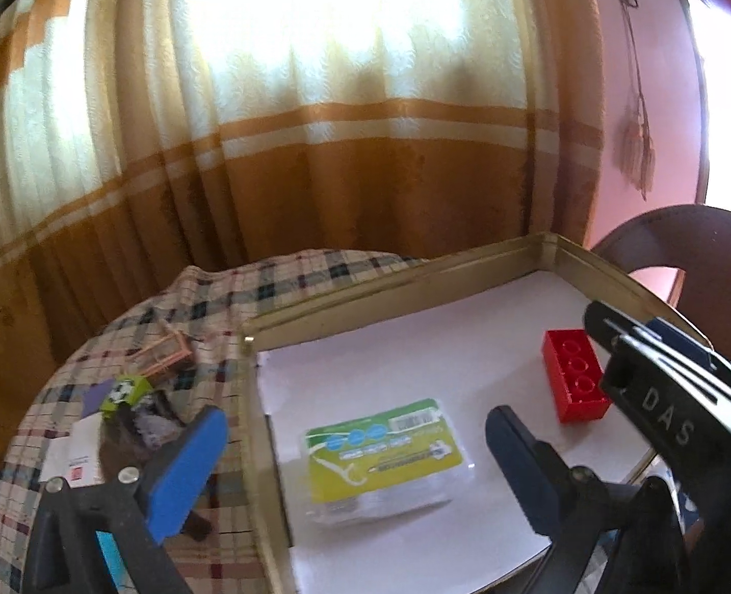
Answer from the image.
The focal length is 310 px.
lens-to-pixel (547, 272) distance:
27 cm
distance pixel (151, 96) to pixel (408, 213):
56 cm
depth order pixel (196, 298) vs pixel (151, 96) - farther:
pixel (151, 96)
